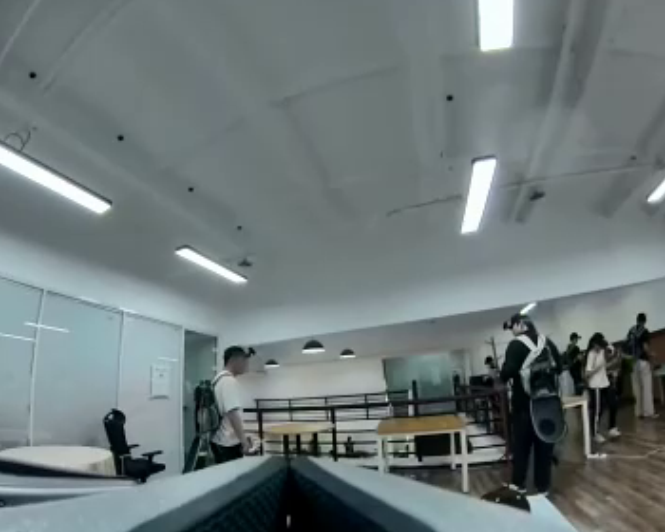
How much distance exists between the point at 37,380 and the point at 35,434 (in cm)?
56.0

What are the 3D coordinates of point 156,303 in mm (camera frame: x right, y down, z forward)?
(-2557, 484, 3679)

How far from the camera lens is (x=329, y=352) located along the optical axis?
20.756 ft

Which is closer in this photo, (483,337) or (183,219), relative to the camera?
(183,219)

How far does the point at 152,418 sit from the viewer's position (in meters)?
3.01

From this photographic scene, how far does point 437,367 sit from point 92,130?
24.859 ft

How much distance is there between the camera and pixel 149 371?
10.501 feet

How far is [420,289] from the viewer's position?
434.3 centimetres

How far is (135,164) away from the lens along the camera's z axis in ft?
8.79

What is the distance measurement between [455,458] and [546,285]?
2777 mm

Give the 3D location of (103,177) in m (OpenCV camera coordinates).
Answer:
(-2.553, -1.116, 2.661)

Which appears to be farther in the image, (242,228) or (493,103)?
(242,228)

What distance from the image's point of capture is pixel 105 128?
2.21 meters

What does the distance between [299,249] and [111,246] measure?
3.04 meters

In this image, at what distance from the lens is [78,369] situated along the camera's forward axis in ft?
7.60

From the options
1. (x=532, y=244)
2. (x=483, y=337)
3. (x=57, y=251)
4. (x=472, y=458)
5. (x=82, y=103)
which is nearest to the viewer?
(x=82, y=103)

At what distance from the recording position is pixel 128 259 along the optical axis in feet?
11.12

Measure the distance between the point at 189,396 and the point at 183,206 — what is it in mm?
3036

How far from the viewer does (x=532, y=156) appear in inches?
121.23

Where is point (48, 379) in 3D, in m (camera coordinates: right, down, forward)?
(-2.942, 1.078, 1.964)

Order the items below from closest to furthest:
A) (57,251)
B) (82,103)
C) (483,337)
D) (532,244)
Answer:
(82,103), (57,251), (532,244), (483,337)

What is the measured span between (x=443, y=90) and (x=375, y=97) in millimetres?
633

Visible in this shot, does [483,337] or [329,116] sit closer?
[329,116]
